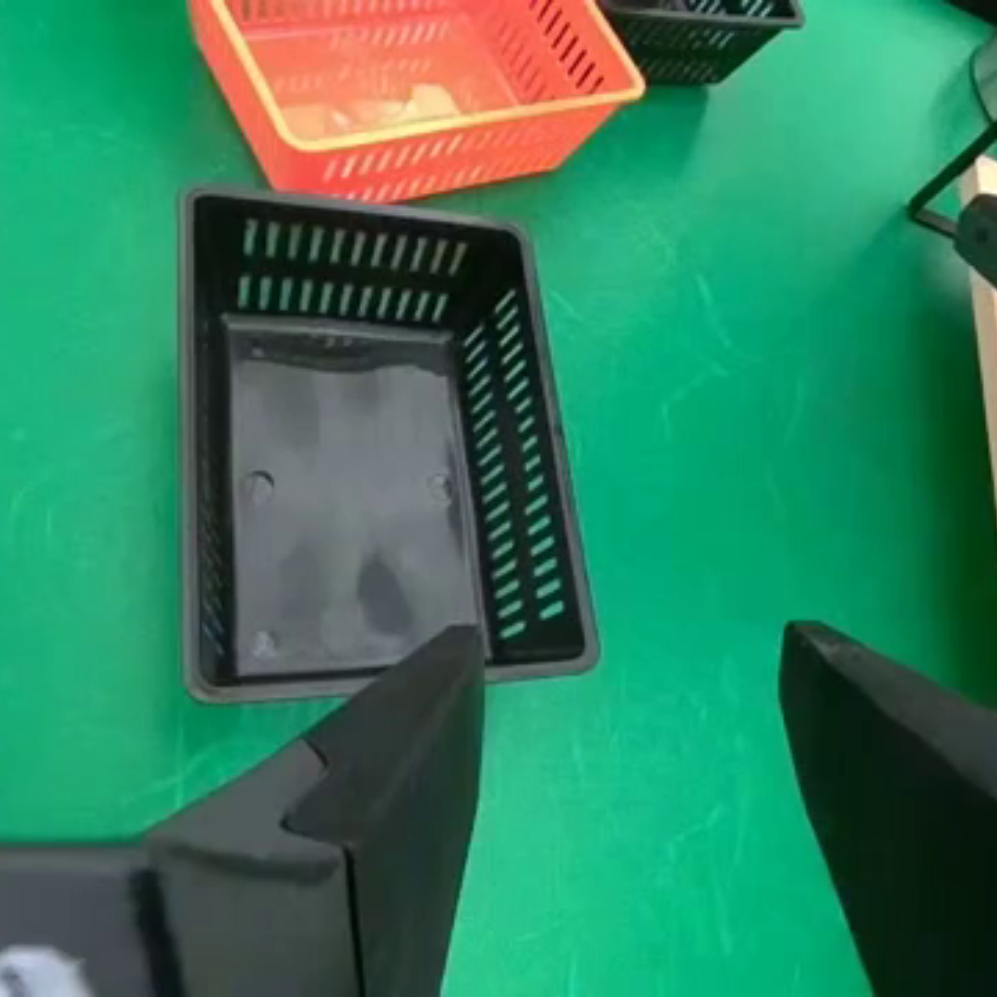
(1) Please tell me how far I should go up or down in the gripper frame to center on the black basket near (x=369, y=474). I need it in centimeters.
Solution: Down: 4.3 cm.
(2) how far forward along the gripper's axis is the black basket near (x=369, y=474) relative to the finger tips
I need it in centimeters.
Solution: 19.6 cm.
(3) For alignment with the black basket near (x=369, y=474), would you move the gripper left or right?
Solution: Left.
